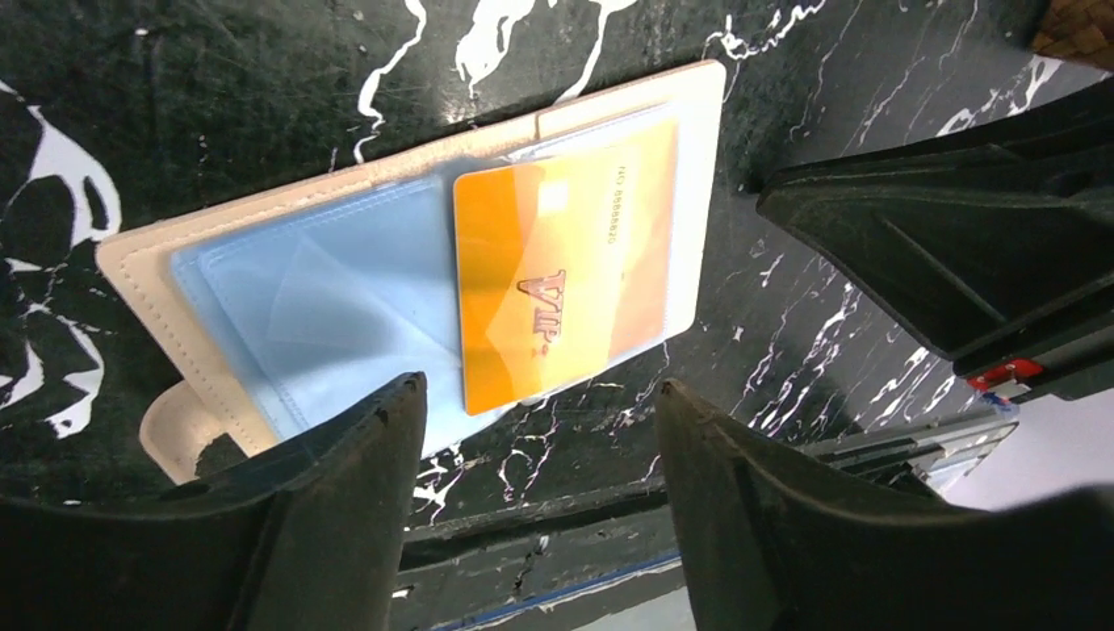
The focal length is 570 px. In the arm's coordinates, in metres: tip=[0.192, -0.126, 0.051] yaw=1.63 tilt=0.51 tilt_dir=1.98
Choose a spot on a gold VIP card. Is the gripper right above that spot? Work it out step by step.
Gold VIP card: pixel (562, 217)
Where the gripper would land: (494, 325)
Gap right in the image: about 0.023 m
Gap up in the image: about 0.030 m
Image right, in the arm's axes = (cos(yaw), sin(yaw)) = (cos(1.63), sin(1.63)) = (-0.059, 0.998)
Image up, in the arm's axes = (-sin(yaw), cos(yaw)) = (-0.998, -0.059)
Move = gap right * image right + gap up * image up = 0.023 * (-0.059, 0.998) + 0.030 * (-0.998, -0.059) = (-0.031, 0.021) m
Goal = tip + move = (0.192, -0.126) + (-0.031, 0.021) = (0.161, -0.105) m
Length of the move = sqrt((-0.031)^2 + 0.021^2) = 0.037 m
Lined up (within 0.02 m)? 0.037 >= 0.02, so no
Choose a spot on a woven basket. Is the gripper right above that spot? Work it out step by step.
Woven basket: pixel (1073, 38)
Where the gripper would land: (494, 325)
Gap right in the image: about 0.240 m
Gap up in the image: about 0.052 m
Image right, in the arm's axes = (cos(yaw), sin(yaw)) = (cos(1.63), sin(1.63)) = (-0.059, 0.998)
Image up, in the arm's axes = (-sin(yaw), cos(yaw)) = (-0.998, -0.059)
Move = gap right * image right + gap up * image up = 0.240 * (-0.059, 0.998) + 0.052 * (-0.998, -0.059) = (-0.066, 0.236) m
Goal = tip + move = (0.192, -0.126) + (-0.066, 0.236) = (0.126, 0.110) m
Length of the move = sqrt((-0.066)^2 + 0.236^2) = 0.245 m
Lined up (within 0.02 m)? 0.245 >= 0.02, so no
